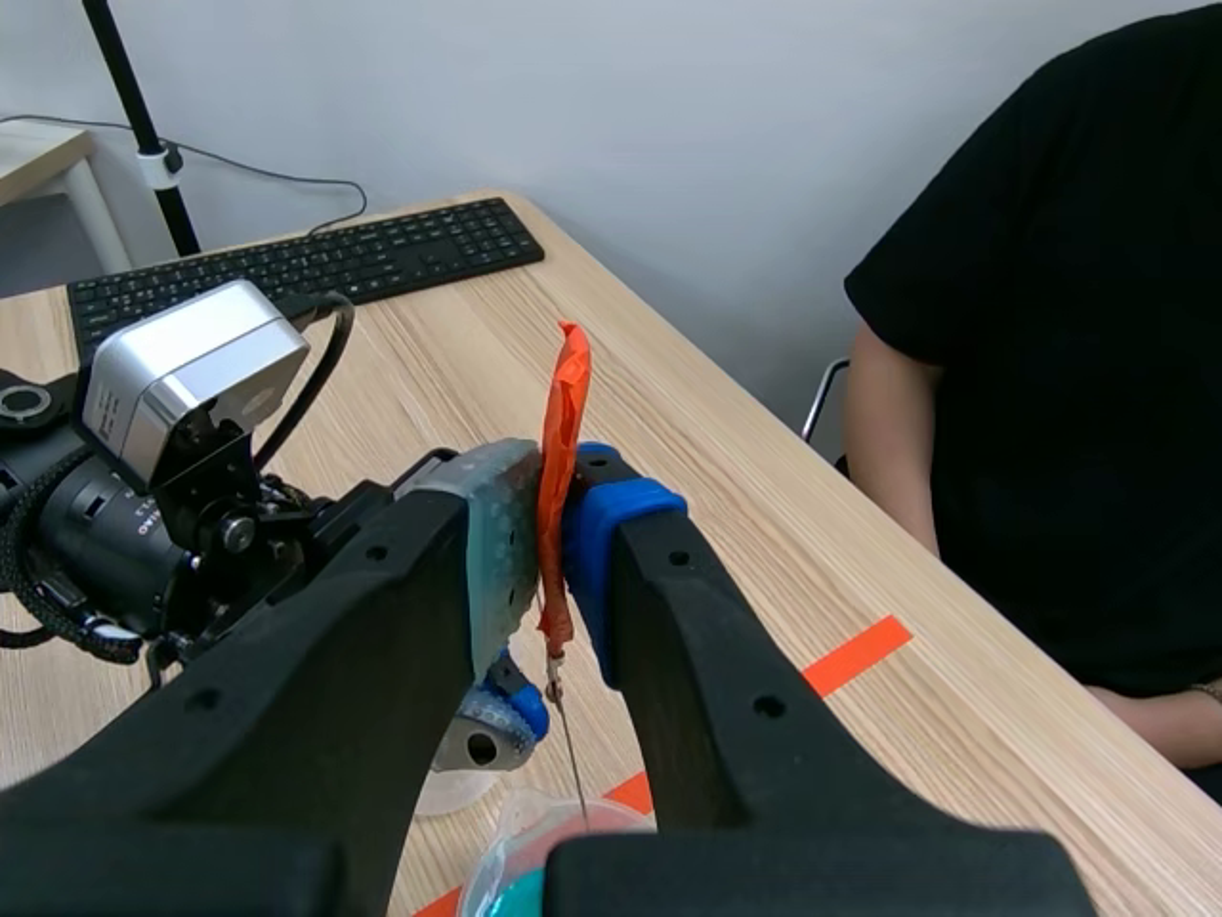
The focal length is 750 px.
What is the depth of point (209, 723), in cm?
6.1
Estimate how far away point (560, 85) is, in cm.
77.9
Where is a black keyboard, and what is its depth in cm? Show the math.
Pixel: (379, 258)
Edge pixels: (72, 323), (524, 228)
Span in pixels = √((524 - 72)² + (323 - 228)²) = 462 px
Real span ≈ 41.3 cm
Depth = focal length · real span / span in pixels = 750 · 41.3 / 462 = 67.0 cm
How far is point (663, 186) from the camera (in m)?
0.842
